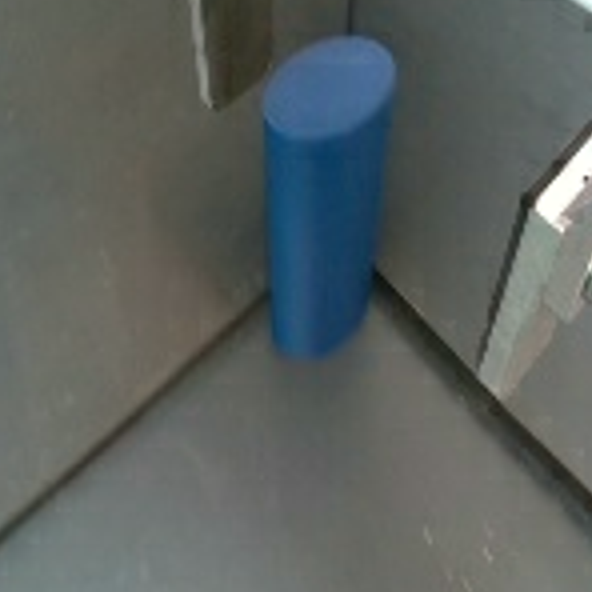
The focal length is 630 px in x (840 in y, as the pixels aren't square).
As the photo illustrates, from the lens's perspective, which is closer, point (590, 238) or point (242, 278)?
point (590, 238)

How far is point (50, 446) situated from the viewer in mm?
252

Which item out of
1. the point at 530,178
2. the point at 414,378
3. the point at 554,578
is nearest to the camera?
the point at 554,578

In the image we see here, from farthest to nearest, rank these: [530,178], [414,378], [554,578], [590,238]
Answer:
[414,378] > [530,178] > [554,578] > [590,238]

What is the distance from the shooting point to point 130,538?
0.818 feet

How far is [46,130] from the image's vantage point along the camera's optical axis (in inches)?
9.72

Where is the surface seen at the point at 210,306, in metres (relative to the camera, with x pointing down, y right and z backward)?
(0.004, -0.038, -0.284)

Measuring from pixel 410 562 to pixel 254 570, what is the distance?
6.2 centimetres

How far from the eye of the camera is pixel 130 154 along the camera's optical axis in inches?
10.38

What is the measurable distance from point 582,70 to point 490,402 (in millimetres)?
112

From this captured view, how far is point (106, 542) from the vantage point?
0.816ft

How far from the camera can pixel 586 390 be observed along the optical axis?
0.247 m

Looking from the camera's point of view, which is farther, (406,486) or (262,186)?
(262,186)

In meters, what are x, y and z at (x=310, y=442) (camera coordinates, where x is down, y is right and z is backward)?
(0.047, 0.006, -0.269)

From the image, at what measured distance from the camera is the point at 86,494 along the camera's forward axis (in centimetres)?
25.8

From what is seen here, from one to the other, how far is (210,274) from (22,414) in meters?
0.088

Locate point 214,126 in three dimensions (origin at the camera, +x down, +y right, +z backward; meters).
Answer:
(-0.056, -0.036, -0.281)

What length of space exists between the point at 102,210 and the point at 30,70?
0.155 ft

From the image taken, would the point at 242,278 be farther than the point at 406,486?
Yes

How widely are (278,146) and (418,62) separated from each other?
110 mm

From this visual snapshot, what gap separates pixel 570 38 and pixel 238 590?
21.6 cm

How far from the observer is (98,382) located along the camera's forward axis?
0.855 ft

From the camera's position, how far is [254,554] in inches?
9.69
